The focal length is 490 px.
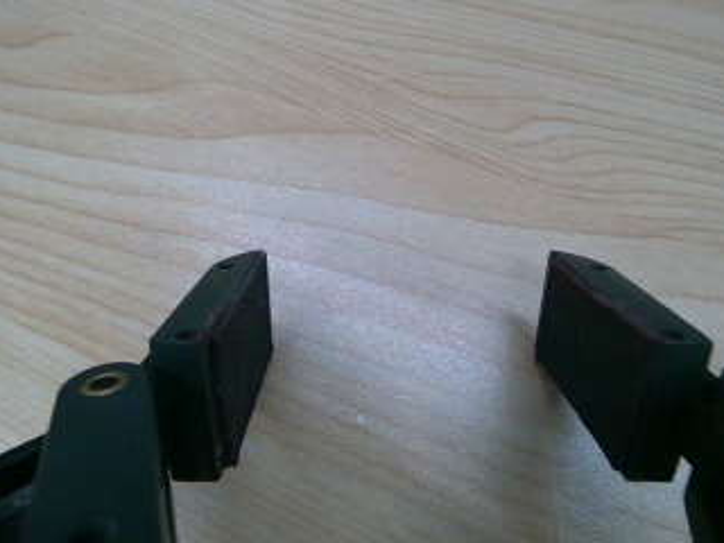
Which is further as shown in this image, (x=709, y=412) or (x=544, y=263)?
(x=544, y=263)

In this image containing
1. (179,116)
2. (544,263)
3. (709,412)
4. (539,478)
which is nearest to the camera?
(709,412)

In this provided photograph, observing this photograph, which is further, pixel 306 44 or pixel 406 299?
pixel 306 44

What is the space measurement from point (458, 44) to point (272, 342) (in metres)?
0.115

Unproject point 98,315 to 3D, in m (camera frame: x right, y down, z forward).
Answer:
(-0.061, 0.010, 0.113)

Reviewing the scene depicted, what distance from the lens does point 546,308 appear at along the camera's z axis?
9.3 cm

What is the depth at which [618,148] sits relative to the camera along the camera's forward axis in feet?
0.457

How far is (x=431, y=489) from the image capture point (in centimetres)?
9.6

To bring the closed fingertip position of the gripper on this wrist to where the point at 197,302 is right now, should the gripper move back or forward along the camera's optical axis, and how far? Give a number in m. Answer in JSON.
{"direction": "back", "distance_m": 0.037}

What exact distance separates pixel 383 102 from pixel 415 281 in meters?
0.060

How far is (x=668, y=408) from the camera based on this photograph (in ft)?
0.221

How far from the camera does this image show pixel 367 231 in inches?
4.92

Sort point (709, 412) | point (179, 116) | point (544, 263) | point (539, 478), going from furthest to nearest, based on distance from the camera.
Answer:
point (179, 116), point (544, 263), point (539, 478), point (709, 412)

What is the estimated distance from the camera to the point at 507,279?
119 millimetres

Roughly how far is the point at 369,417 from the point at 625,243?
0.079 meters

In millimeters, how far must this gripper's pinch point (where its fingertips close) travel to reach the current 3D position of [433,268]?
13

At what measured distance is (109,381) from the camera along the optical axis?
0.065 m

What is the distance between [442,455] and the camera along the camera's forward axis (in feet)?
0.326

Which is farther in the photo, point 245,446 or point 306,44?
point 306,44

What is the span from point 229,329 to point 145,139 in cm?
9.1

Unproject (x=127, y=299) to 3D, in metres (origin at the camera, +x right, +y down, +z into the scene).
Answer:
(-0.055, 0.007, 0.115)

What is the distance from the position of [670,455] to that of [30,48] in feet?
0.658

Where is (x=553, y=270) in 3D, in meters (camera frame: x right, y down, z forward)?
(0.035, 0.000, 0.090)

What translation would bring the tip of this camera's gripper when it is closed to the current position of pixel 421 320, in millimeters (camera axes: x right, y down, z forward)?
(4, 5, 1)

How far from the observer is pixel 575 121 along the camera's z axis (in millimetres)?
144

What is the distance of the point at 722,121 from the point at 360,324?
12.7 centimetres

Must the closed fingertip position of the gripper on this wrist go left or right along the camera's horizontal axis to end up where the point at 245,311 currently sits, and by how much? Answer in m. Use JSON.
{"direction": "left", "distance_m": 0.029}
